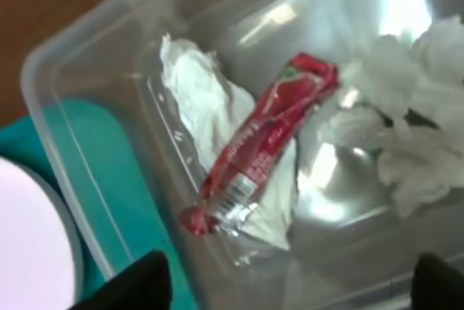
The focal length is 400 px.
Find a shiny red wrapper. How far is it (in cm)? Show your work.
Position in the image: (267, 134)
Opposite edges: (206, 233), (318, 58)
Span in the image = √((318 - 206)² + (233 - 58)²) = 208 px
True span ≈ 13.5 cm
Depth = focal length × true span / span in the image = 400 × 13.5 / 208 = 26.0 cm
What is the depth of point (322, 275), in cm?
28.5
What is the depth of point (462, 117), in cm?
22.5
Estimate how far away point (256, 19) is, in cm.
27.9
